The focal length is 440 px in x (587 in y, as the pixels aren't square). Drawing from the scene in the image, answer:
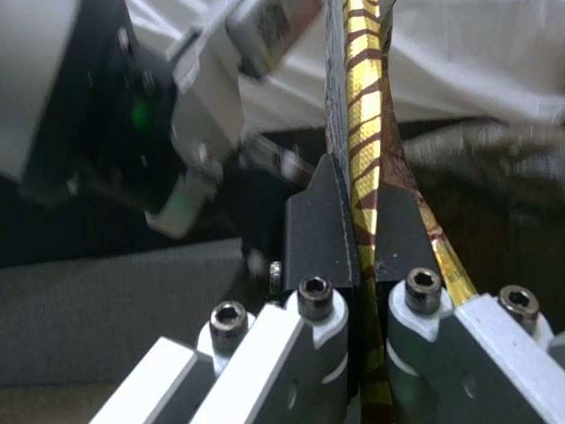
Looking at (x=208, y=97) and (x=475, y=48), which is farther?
(x=475, y=48)

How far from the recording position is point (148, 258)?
2.163ft

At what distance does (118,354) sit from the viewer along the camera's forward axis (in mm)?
692

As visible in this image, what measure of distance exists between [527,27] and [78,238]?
839 millimetres

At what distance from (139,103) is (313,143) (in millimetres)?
570

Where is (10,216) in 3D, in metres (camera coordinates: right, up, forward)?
(-0.364, -0.004, 0.599)

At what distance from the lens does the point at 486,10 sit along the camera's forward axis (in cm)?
77.0

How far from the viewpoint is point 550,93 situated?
83.7cm

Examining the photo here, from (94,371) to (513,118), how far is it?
81.7 cm

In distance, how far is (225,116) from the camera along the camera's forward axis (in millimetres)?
177

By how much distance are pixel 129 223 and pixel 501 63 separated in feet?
2.28

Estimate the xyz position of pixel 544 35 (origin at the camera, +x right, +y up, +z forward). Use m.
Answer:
(0.517, 0.261, 0.813)

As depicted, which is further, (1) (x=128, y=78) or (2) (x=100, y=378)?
(2) (x=100, y=378)

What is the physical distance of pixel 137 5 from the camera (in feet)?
1.78

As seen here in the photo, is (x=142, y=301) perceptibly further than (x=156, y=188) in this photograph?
Yes

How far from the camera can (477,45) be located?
773 mm

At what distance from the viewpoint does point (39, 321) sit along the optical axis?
0.65 meters

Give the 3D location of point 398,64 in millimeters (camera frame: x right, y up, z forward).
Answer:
(197, 187, 714)

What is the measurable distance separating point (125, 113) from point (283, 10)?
0.07 meters

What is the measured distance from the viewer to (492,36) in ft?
2.57

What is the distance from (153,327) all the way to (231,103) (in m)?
0.57
